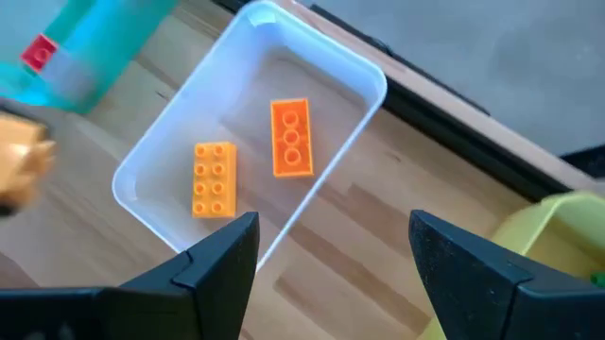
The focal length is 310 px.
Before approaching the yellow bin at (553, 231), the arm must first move one hundred eighty-four millimetres to the right and seventy-five millimetres down.
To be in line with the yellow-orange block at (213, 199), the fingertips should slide ninety-one millimetres to the left.
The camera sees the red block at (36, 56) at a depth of two hundred ninety-eight millimetres.
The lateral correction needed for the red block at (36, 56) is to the left.
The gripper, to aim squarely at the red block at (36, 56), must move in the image up.
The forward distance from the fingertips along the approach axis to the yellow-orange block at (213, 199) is one hundred thirty-six millimetres.
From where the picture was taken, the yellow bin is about two hundred forty-one millimetres away.
